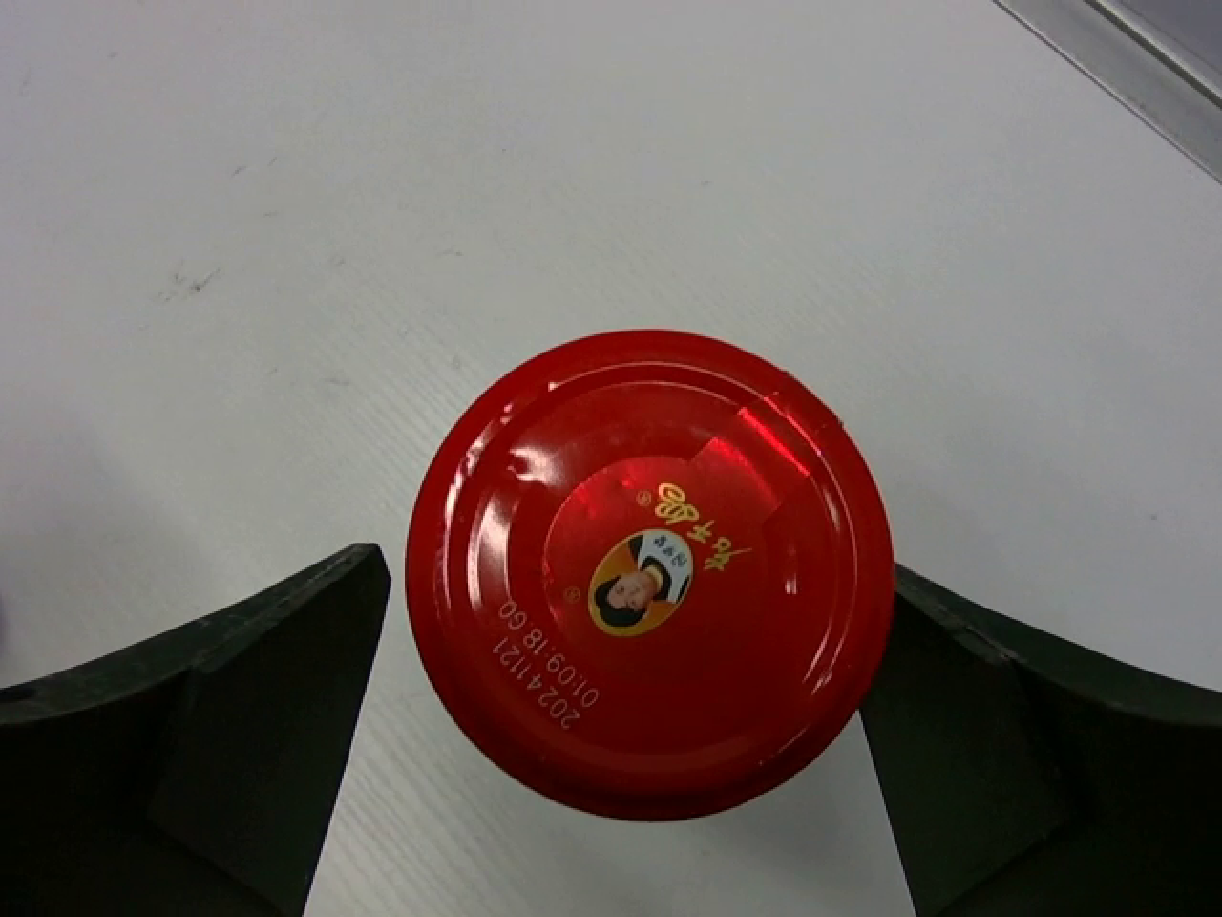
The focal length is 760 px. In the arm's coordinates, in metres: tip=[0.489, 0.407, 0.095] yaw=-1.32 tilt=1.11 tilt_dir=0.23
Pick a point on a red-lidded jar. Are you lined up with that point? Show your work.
Red-lidded jar: pixel (652, 574)
Going straight down, the gripper lands at: (604, 560)
Error right in the picture ≈ 0.005 m
Error up in the picture ≈ -0.008 m
Picture right, in the arm's axes = (cos(yaw), sin(yaw)) = (cos(-1.32), sin(-1.32)) = (0.248, -0.969)
Picture up, in the arm's axes = (-sin(yaw), cos(yaw)) = (0.969, 0.248)
Move = error right × picture right + error up × picture up = 0.005 × (0.248, -0.969) + (-0.008) × (0.969, 0.248) = (-0.007, -0.007) m
Goal = tip + move = (0.489, 0.407) + (-0.007, -0.007) = (0.482, 0.400) m
Distance to move = √((-0.007)² + (-0.007)²) = 0.010 m
Lined up (within 0.02 m)? 0.010 < 0.02, so yes
